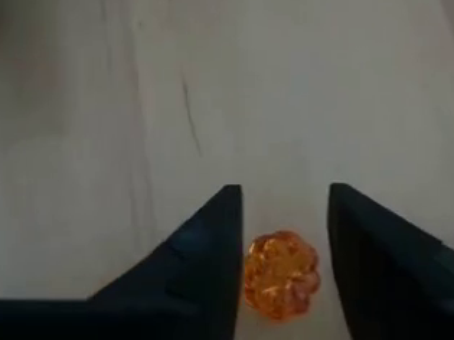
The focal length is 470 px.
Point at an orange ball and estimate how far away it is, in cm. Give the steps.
Position in the image: (280, 267)
Edge pixels: (281, 231), (281, 320)
Size in the image = 320 − 231 = 89 px
Actual size ≈ 2.2 cm
Depth = focal length × actual size ÷ size in the image = 470 × 2.2 ÷ 89 = 11.6 cm
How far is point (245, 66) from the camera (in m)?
0.151
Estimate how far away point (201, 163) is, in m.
0.139
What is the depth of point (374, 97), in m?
0.153
